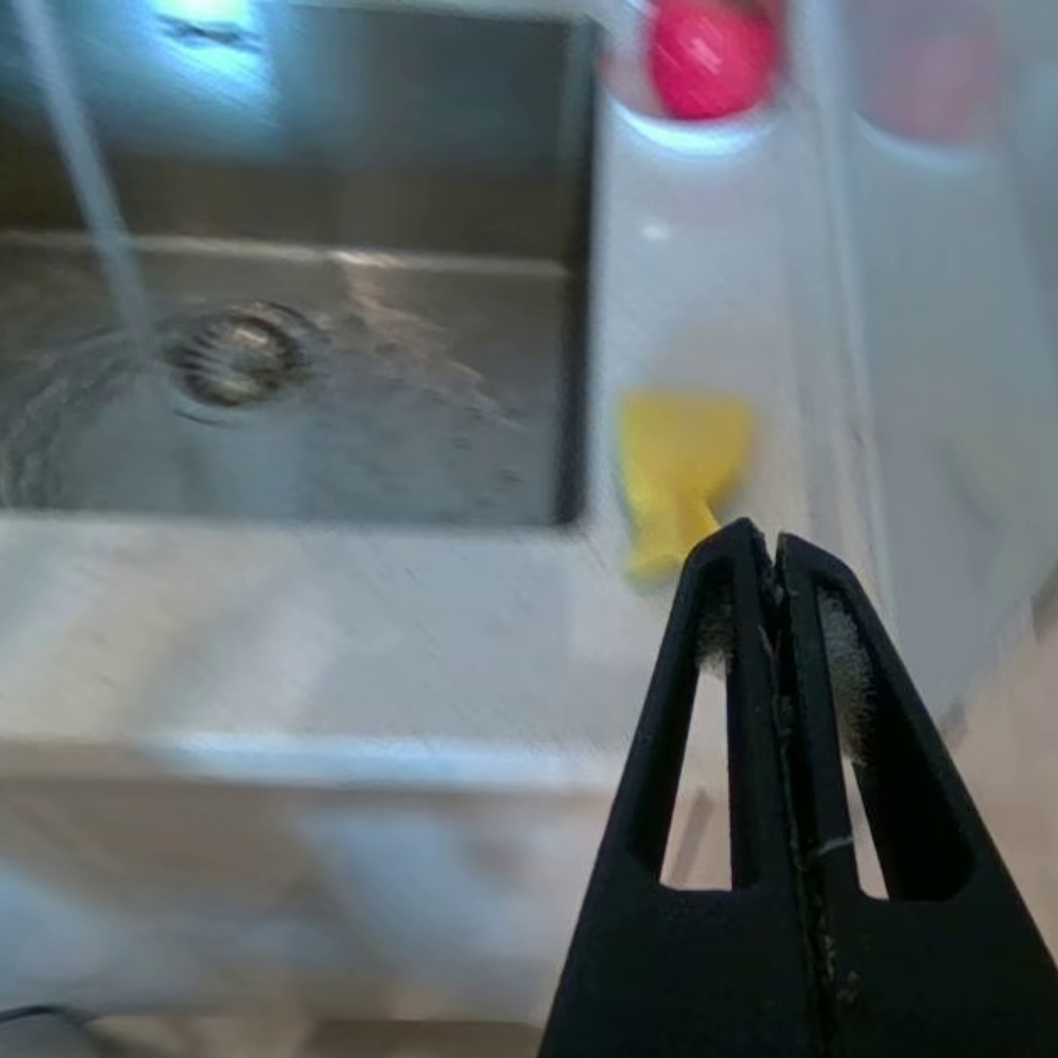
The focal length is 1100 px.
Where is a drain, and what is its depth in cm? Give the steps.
Position in the image: (235, 357)
Endpoints: (177, 379), (311, 332)
Span in the image = sqrt((311 - 177)^2 + (379 - 332)^2) = 142 px
True span: about 10.1 cm
Distance from the camera = focal length * true span / span in the image = 1100 * 10.1 / 142 = 78.2 cm
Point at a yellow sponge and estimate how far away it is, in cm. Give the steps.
Position in the image: (680, 428)
Endpoints: (622, 486), (732, 486)
Span in the image = 732 - 622 = 110 px
True span: about 4.9 cm
Distance from the camera = focal length * true span / span in the image = 1100 * 4.9 / 110 = 49.0 cm
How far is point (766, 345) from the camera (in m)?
0.547
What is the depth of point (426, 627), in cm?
47.2
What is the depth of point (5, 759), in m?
0.434
